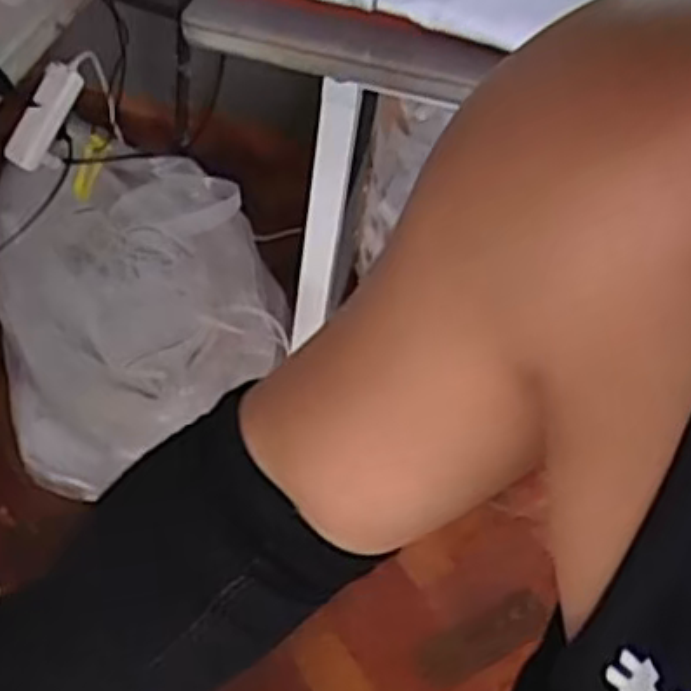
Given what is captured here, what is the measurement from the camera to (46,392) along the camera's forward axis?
1.403 m

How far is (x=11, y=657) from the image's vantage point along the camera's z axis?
418 millimetres

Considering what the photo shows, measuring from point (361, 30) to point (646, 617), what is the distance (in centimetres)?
74.9

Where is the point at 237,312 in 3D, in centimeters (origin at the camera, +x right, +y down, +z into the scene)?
(-14.1, -4.4, 133.5)

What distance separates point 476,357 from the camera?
0.297 meters

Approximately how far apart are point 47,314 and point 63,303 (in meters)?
0.026

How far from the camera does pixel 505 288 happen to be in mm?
270

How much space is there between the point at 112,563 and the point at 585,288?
0.826ft

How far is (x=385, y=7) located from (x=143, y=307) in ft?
1.946

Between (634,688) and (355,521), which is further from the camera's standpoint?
(355,521)

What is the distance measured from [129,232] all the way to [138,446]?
321 mm

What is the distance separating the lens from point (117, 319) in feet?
4.398

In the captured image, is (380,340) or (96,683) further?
(96,683)

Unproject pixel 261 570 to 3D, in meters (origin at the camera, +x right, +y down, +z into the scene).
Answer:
(-0.033, 0.087, 0.409)

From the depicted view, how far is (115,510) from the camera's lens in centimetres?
43.3

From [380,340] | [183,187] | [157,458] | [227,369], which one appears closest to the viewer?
[380,340]

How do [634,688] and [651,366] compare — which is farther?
[634,688]

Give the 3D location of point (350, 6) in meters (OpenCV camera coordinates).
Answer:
(0.005, -0.311, 0.917)

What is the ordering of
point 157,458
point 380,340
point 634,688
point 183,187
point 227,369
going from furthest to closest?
point 183,187 → point 227,369 → point 157,458 → point 380,340 → point 634,688

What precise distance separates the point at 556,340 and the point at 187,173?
1.308 m

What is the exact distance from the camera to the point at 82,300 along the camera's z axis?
4.340ft

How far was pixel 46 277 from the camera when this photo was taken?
1.307m

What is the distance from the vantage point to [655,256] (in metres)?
0.240
